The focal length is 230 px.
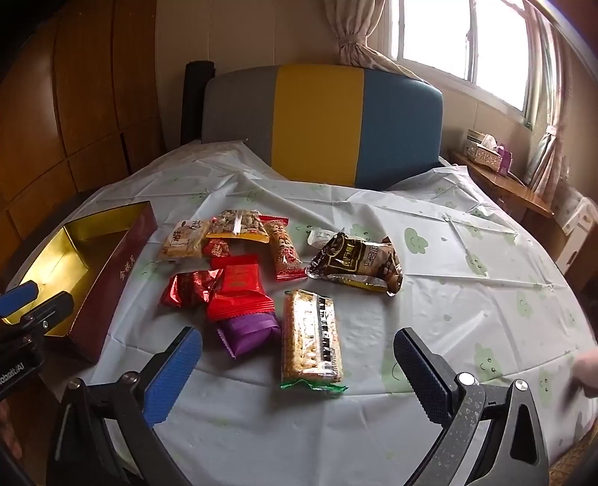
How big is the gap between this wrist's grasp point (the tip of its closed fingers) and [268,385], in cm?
9.1

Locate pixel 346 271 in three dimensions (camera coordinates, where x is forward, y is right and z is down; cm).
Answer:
(26.6, 5.7, 1.2)

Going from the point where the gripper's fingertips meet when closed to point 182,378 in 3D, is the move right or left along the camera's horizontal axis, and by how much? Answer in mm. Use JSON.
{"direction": "left", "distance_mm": 51}

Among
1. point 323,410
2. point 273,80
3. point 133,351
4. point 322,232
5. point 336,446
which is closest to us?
point 336,446

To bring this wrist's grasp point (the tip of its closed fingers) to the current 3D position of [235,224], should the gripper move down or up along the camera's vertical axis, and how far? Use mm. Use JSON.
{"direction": "up", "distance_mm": 85}

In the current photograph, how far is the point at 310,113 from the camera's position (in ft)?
2.71

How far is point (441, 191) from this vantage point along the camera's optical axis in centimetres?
69.5

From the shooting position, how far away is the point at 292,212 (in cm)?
38.4

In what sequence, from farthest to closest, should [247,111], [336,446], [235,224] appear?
1. [247,111]
2. [235,224]
3. [336,446]

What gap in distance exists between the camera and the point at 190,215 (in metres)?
0.38

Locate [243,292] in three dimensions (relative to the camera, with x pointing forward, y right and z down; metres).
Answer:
(0.216, -0.052, 0.030)

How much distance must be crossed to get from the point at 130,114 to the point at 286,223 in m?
1.36

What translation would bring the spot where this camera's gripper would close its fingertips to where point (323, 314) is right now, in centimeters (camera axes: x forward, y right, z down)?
(8.6, 2.4, 1.5)

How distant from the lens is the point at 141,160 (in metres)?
1.09

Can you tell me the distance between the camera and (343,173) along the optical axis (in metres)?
0.94

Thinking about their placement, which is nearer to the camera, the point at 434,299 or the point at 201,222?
the point at 434,299

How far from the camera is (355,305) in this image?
0.25 metres

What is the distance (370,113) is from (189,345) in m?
1.01

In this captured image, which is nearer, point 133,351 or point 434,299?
point 133,351

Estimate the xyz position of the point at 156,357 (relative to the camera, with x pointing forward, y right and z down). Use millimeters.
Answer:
(75, -58, 40)

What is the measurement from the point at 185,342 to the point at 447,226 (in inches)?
18.70

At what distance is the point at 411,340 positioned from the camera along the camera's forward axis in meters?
0.09

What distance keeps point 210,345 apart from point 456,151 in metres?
1.47

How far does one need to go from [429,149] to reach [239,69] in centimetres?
107.3

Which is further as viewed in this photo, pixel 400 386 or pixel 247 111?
pixel 247 111

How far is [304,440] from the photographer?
14.1 centimetres

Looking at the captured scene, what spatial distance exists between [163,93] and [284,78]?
922 millimetres
